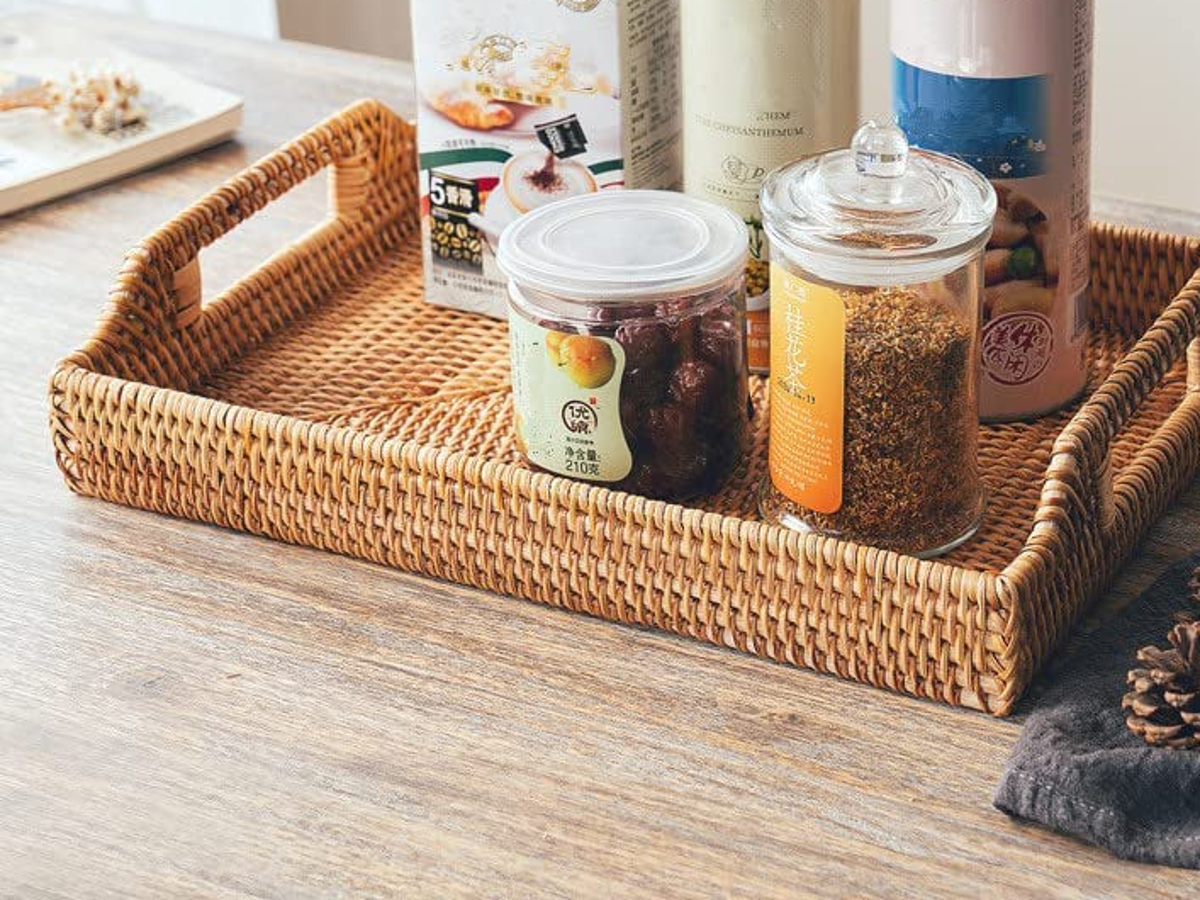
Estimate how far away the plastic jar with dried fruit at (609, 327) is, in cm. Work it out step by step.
Edge pixels: (626, 190), (628, 492)
Real size ≈ 10.5 cm
Apparent size = sqrt((628 - 626)^2 + (492 - 190)^2) = 302 px
Focal length ≈ 3230 px
Depth = focal length * real size / apparent size = 3230 * 10.5 / 302 = 112.3 cm
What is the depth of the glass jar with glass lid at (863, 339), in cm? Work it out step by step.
Edge pixels: (882, 124), (861, 543)
Real size ≈ 14.0 cm
Apparent size = sqrt((882 - 861)^2 + (543 - 124)^2) = 420 px
Depth = focal length * real size / apparent size = 3230 * 14.0 / 420 = 107.7 cm
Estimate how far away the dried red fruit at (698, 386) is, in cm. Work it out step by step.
Edge pixels: (695, 358), (695, 412)
Real size ≈ 1.8 cm
Apparent size = 412 - 358 = 54 px
Depth = focal length * real size / apparent size = 3230 * 1.8 / 54 = 107.7 cm
